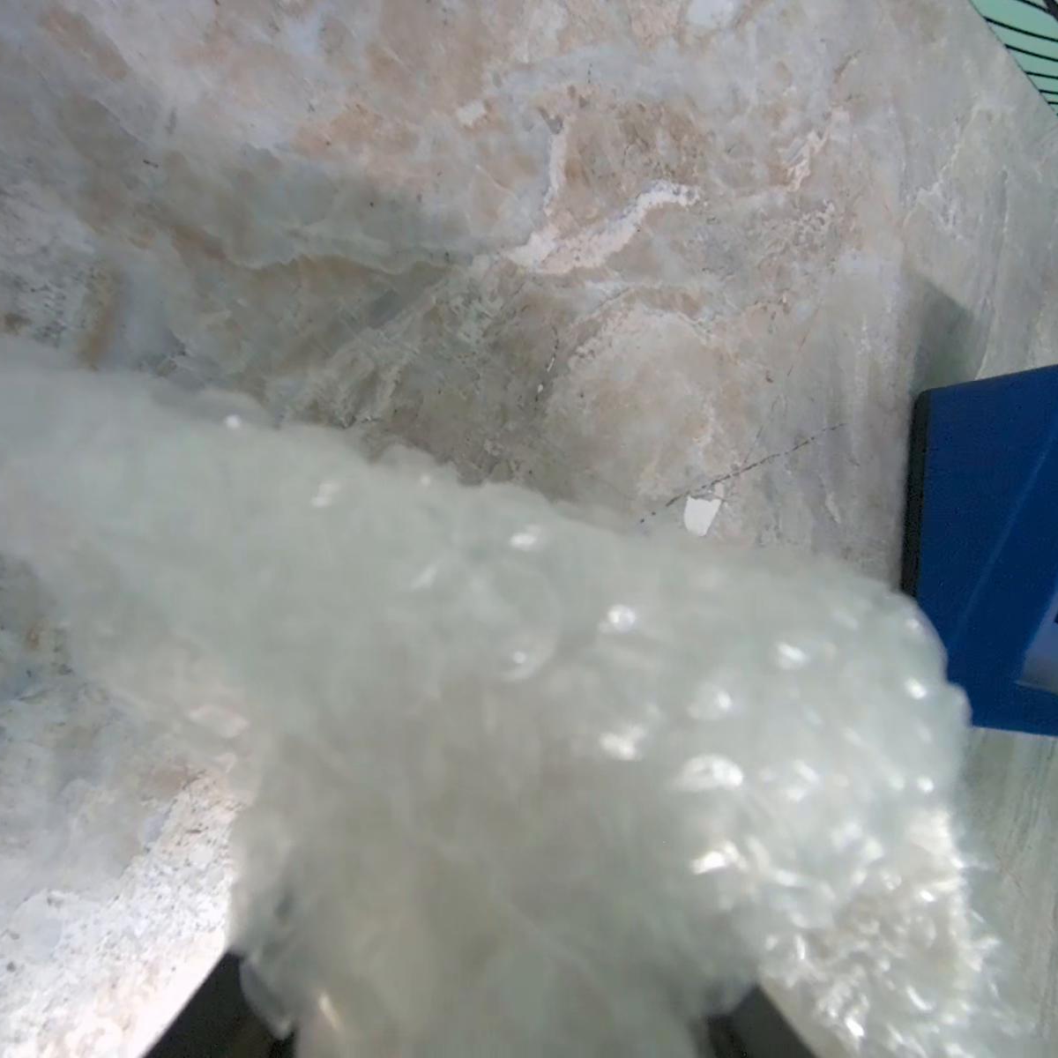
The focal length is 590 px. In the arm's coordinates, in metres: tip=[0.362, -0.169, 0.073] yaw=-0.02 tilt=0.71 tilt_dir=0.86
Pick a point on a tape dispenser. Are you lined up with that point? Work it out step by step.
Tape dispenser: pixel (1015, 551)
Where the gripper would land if lowered vertically: (351, 762)
Gap right in the picture ≈ 0.285 m
Gap up in the picture ≈ 0.055 m
Picture right, in the arm's axes = (cos(yaw), sin(yaw)) = (cos(-0.02), sin(-0.02)) = (1.000, -0.020)
Picture up, in the arm's axes = (-sin(yaw), cos(yaw)) = (0.020, 1.000)
Move = gap right × picture right + gap up × picture up = 0.285 × (1.000, -0.020) + 0.055 × (0.020, 1.000) = (0.286, 0.049) m
New position = tip + move = (0.362, -0.169) + (0.286, 0.049) = (0.648, -0.120) m
Distance to move = √(0.286² + 0.049²) = 0.290 m
Lined up (within 0.02 m)? 0.290 ≥ 0.02, so no
